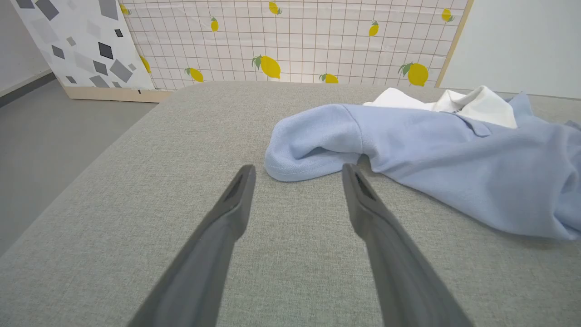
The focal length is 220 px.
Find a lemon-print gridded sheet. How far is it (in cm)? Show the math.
Location: (376, 42)
Opposite edges: (135, 45), (450, 45)
Span in pixels = 450 - 135 = 315 px
Real span ≈ 124.1 cm
Distance from the camera = focal length × real span / span in pixels = 220 × 124.1 / 315 = 86.7 cm
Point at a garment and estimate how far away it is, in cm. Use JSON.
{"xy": [499, 170], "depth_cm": 18.5}
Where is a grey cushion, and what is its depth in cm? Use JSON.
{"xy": [83, 265], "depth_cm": 18.1}
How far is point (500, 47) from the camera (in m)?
0.90
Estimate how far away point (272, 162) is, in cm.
22.3
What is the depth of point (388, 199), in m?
0.21
